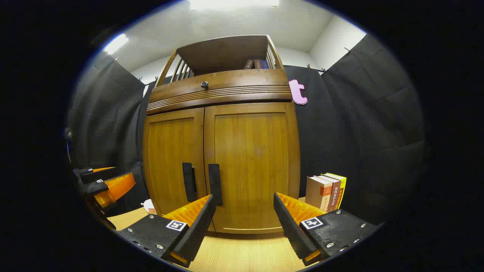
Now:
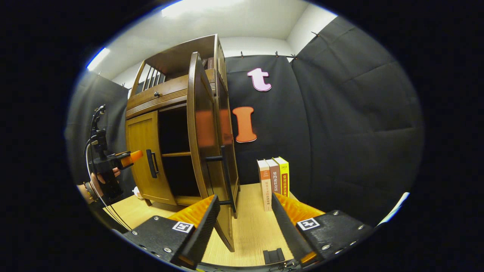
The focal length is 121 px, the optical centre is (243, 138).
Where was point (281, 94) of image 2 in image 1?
[316, 109]
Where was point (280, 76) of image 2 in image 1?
[314, 90]
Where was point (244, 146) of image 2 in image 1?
hidden
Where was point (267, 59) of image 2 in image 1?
[301, 71]
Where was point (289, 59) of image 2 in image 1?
[319, 73]
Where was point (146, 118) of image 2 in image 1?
[183, 116]
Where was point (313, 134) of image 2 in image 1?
[344, 150]
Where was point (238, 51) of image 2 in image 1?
hidden
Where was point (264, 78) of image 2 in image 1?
[301, 90]
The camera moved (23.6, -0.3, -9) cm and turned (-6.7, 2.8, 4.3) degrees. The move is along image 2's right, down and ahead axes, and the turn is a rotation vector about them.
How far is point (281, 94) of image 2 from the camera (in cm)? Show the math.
Same point in image 1: (316, 109)
Lens distortion: too large to triangulate
Depth by eye: about 96.8 cm
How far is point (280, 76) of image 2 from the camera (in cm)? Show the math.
Same point in image 1: (314, 90)
Lens distortion: too large to triangulate
Depth by eye: about 97.4 cm
